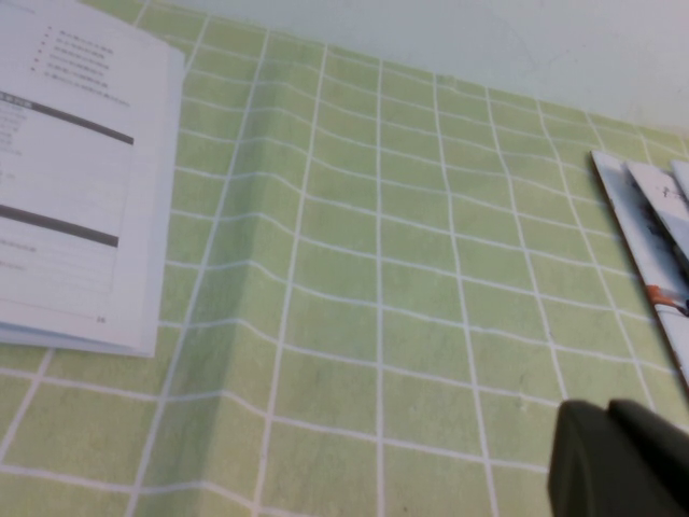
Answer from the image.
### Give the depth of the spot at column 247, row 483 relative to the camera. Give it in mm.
262

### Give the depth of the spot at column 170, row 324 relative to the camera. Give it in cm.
30.5

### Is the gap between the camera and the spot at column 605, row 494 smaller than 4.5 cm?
No.

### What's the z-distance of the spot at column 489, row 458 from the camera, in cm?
30.4

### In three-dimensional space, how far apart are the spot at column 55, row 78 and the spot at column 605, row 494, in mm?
398

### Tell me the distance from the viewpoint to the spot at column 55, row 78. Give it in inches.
15.5

